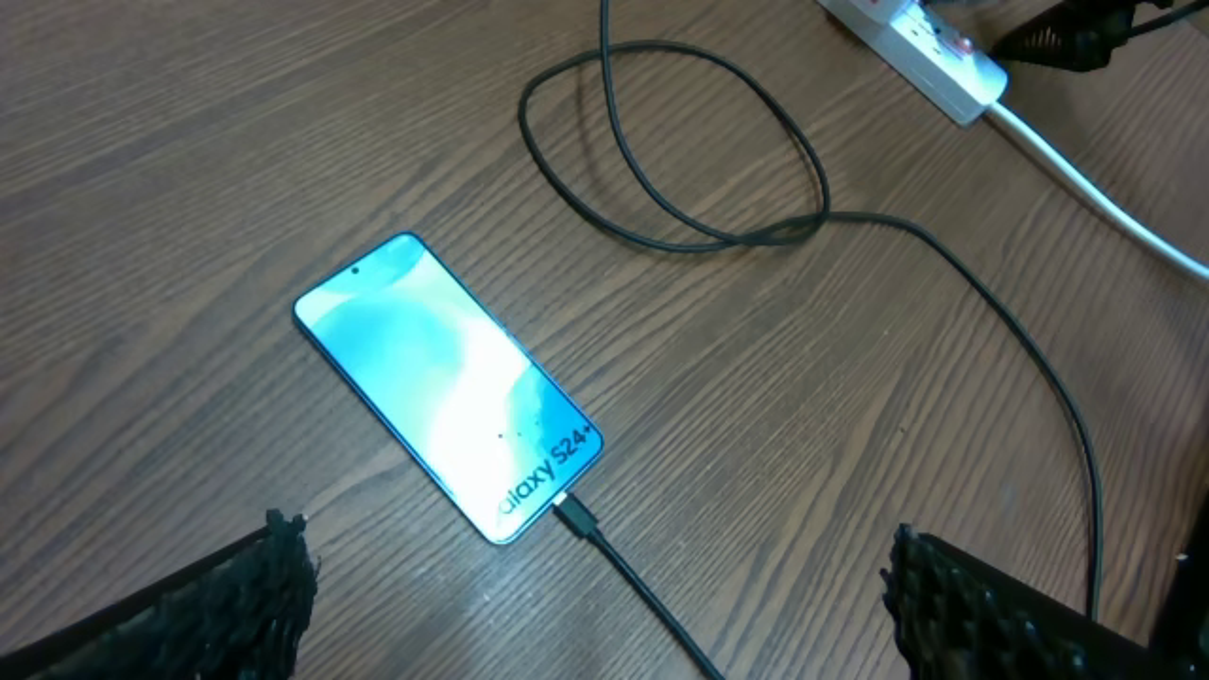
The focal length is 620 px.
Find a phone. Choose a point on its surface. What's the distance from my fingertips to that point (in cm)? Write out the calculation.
Where the fingertips would meet: pixel (600, 558), depth ≈ 9.5 cm
Phone: pixel (450, 386), depth ≈ 30.2 cm
Forward = object depth − fingertip depth = 30.2 − 9.5 = 20.7 cm
Right of the fingertips ≈ -7.6 cm
Down from the fingertips ≈ -1.2 cm
Total distance = √(forward² + right² + down²) = √(20.7² + (-7.6)² + (-1.2)²) = 22.1 cm
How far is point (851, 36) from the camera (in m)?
0.501
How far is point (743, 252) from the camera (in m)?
0.388
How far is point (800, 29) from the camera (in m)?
0.488
